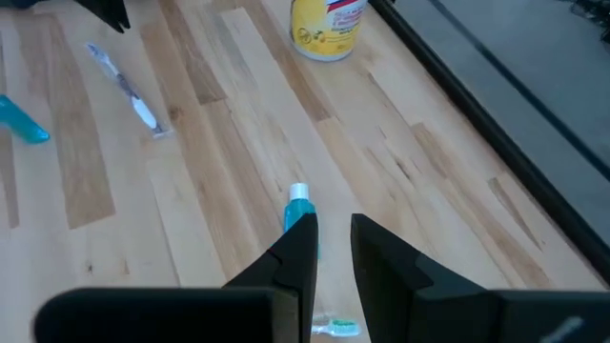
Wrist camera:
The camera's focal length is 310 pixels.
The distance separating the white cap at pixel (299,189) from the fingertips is 25 centimetres.
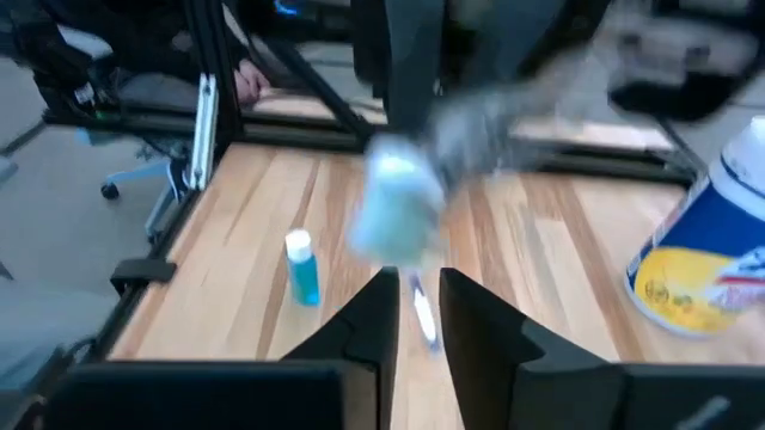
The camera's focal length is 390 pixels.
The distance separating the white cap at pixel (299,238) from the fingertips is 26 centimetres.
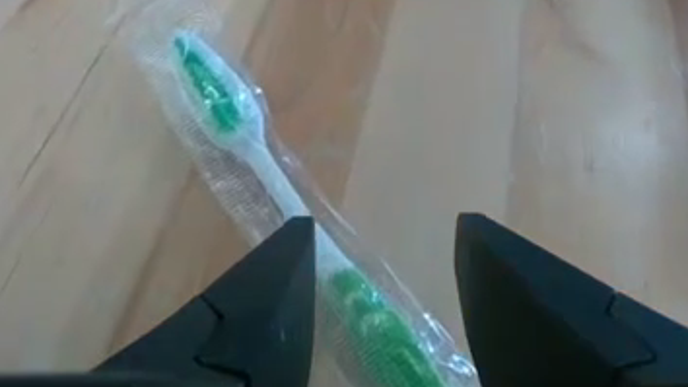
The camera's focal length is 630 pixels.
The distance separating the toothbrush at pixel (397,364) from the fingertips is 4 centimetres.
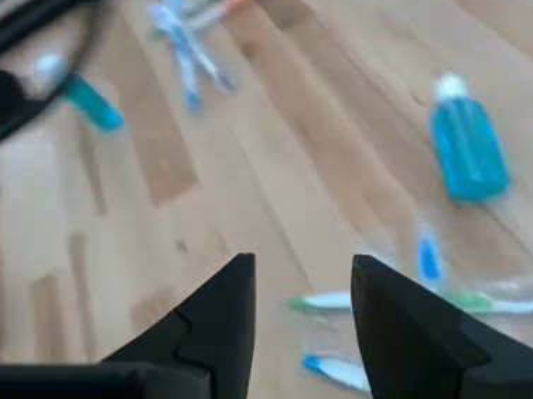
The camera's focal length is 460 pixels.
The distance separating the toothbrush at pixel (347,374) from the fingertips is 19 centimetres.
